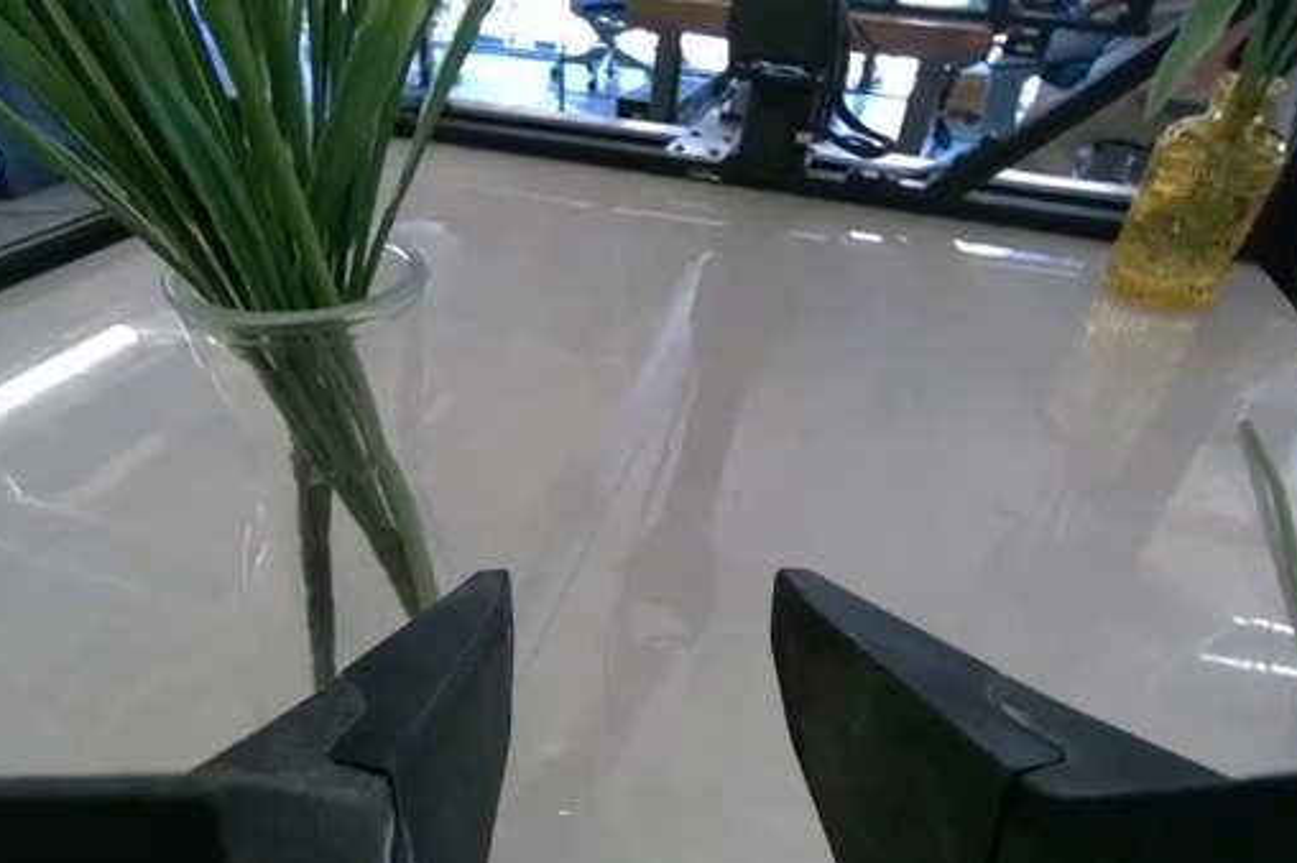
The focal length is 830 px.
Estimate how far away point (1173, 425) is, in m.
0.450
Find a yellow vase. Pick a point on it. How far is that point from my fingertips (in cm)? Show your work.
Where the fingertips would meet: at (643, 611), depth ≈ 11.0 cm
Yellow vase: at (1219, 149), depth ≈ 53.4 cm
Forward = object depth - fingertip depth = 53.4 - 11.0 = 42.4 cm
Right of the fingertips ≈ 41.6 cm
Down from the fingertips ≈ -22.7 cm
Total distance = √(forward² + right² + down²) = √(42.4² + 41.6² + (-22.7)²) = 63.6 cm
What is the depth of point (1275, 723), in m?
0.282
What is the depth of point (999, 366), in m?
0.502
